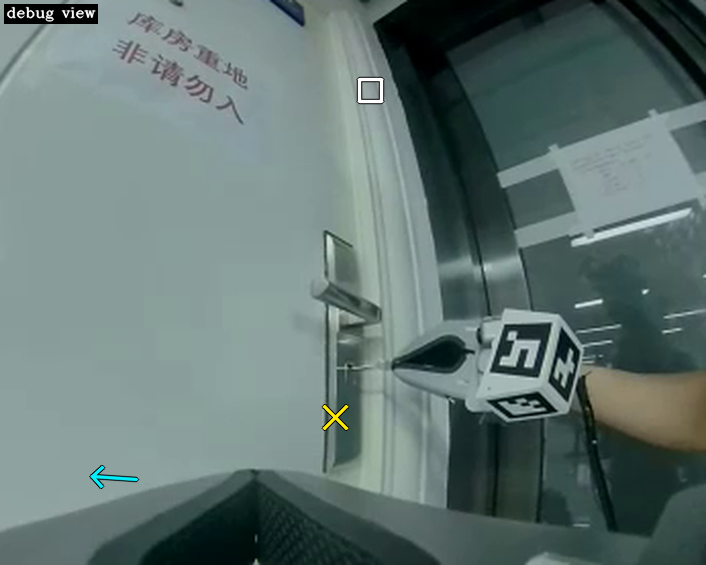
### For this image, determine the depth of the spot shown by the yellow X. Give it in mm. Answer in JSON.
{"answer_mm": 375}

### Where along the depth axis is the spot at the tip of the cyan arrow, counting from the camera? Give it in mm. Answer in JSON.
{"answer_mm": 141}

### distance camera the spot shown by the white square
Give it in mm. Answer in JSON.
{"answer_mm": 707}

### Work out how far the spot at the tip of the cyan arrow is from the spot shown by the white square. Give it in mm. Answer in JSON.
{"answer_mm": 858}

